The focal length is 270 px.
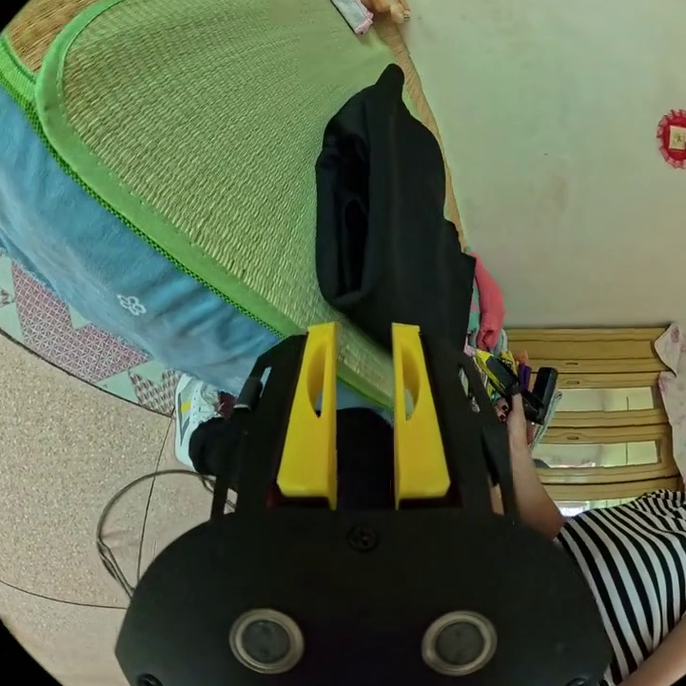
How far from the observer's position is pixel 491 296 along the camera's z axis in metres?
1.26

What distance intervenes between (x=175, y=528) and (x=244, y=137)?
1118 millimetres

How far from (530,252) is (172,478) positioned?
195.7 cm

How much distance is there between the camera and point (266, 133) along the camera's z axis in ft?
0.68

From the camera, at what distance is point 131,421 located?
0.66 m

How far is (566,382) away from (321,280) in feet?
6.74

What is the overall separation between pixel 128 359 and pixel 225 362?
61.9 centimetres

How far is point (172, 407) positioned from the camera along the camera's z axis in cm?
74.8

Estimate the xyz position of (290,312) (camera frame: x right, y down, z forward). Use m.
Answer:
(-0.046, -0.027, 0.233)

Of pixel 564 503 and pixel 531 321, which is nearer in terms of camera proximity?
pixel 564 503

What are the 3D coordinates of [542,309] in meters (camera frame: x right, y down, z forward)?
(1.437, -0.236, 1.592)

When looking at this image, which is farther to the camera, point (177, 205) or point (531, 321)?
point (531, 321)

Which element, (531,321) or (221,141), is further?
(531,321)

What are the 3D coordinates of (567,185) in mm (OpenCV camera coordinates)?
(992, -708, 800)

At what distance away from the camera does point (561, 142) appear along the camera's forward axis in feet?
2.14

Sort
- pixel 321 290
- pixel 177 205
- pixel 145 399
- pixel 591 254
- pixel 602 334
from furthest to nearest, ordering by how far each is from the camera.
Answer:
1. pixel 602 334
2. pixel 591 254
3. pixel 145 399
4. pixel 321 290
5. pixel 177 205

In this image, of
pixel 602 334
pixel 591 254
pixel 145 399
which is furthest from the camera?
pixel 602 334

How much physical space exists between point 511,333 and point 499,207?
112.2 cm

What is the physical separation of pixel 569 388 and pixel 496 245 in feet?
3.84

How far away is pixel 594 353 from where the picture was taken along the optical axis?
1.44 m

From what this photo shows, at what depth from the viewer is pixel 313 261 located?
0.27 m

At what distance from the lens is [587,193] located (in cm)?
78.1

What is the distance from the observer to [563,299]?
143.1cm
